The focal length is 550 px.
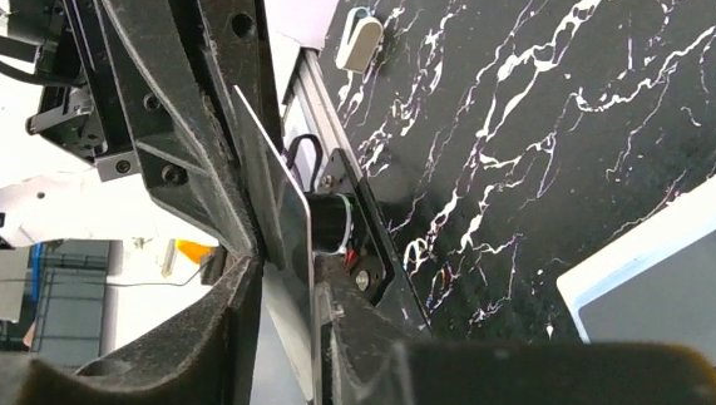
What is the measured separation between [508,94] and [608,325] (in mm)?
171

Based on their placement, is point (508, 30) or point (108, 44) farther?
point (508, 30)

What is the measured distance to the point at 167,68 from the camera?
0.550 feet

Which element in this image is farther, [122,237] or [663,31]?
[122,237]

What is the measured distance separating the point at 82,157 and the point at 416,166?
27.0cm

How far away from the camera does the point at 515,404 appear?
3.3 cm

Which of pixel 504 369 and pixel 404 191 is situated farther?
pixel 404 191

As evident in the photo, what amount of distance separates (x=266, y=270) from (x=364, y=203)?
0.40m

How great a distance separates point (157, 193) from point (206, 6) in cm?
7.0

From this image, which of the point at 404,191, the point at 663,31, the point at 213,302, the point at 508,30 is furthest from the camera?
the point at 404,191

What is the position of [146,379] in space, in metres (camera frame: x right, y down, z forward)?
(-0.025, 0.021, 0.062)

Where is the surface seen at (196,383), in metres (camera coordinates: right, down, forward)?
(-0.020, 0.022, 0.066)

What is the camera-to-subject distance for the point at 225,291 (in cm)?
11.0

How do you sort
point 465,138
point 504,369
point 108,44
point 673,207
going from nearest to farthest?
1. point 504,369
2. point 108,44
3. point 673,207
4. point 465,138

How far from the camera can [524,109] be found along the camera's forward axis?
36.7 cm

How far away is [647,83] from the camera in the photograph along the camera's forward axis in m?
0.29

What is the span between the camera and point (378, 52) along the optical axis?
0.57 metres

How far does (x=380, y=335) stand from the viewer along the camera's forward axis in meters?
0.09

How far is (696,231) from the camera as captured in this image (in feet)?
0.82

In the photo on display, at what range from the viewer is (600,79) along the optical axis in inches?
12.47

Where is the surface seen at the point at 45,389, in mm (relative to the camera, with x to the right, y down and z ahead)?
(-21, 13, 34)

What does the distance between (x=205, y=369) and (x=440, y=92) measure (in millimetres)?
411

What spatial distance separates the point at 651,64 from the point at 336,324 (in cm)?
26.5
